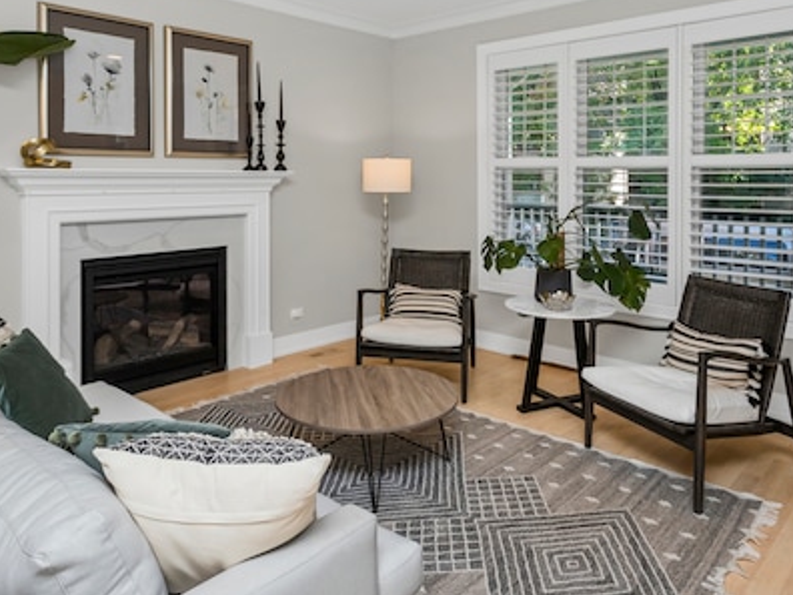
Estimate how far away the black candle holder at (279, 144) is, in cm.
468.2
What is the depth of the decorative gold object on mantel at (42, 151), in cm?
348.8
